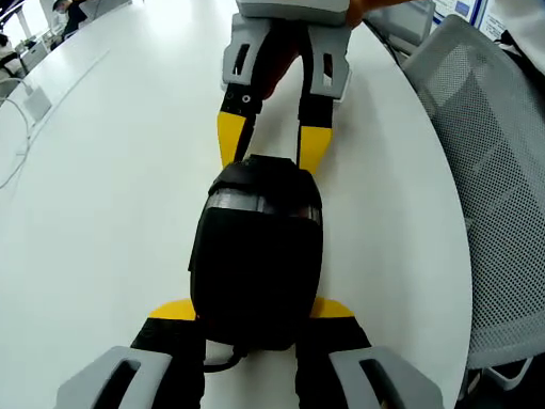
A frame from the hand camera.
Give the depth of the point at <345, 289> relative to the camera. Measure in centimetres. Number only. 15
For this image, determine the depth of the point at <234, 51>. Measure in centimetres. Number only. 14
Estimate depth: the point at <117, 254>. Measure in centimetres. Number only. 14
